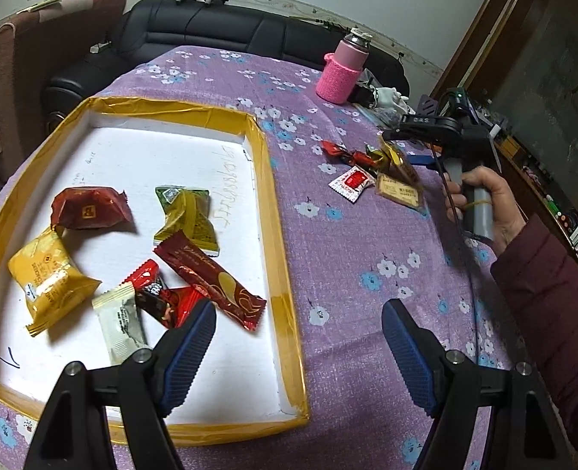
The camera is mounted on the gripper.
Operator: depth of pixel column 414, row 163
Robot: 39.2 centimeters
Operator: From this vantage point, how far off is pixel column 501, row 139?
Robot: 104.3 centimeters
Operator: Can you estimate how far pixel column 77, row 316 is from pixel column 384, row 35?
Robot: 198.2 centimeters
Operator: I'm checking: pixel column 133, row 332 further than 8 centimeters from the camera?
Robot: yep
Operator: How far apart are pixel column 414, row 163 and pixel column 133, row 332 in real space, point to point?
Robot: 43.6 centimeters
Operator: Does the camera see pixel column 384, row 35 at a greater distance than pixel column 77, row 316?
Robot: yep
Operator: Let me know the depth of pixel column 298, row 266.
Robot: 23.2 centimeters
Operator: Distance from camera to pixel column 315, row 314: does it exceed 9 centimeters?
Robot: yep
